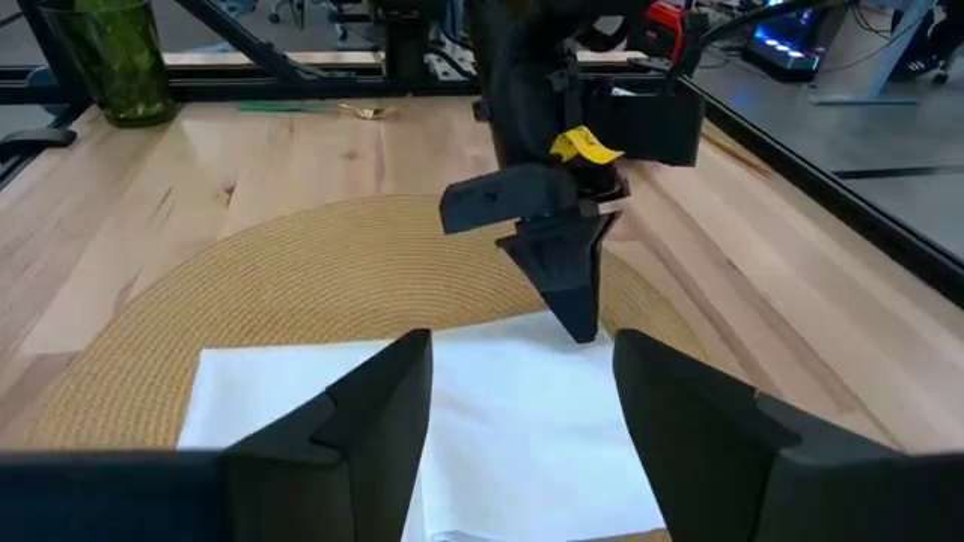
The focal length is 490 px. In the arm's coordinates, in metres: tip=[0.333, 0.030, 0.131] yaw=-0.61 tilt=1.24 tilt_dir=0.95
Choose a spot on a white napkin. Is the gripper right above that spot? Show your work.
White napkin: pixel (530, 471)
Going straight down, the gripper lands: below the picture
Offset right in the picture ≈ 0.017 m
Offset up in the picture ≈ 0.049 m
Picture right, in the arm's axes = (cos(yaw), sin(yaw)) = (cos(-0.61), sin(-0.61)) = (0.820, -0.573)
Picture up, in the arm's axes = (-sin(yaw), cos(yaw)) = (0.573, 0.820)
Move = offset right × picture right + offset up × picture up = 0.017 × (0.820, -0.573) + 0.049 × (0.573, 0.820) = (0.042, 0.030) m
Target = tip + move = (0.333, 0.030) + (0.042, 0.030) = (0.375, 0.060) m
Length of the move = √(0.042² + 0.030²) = 0.052 m
Lined up (within 0.02 m)? 0.052 ≥ 0.02, so no
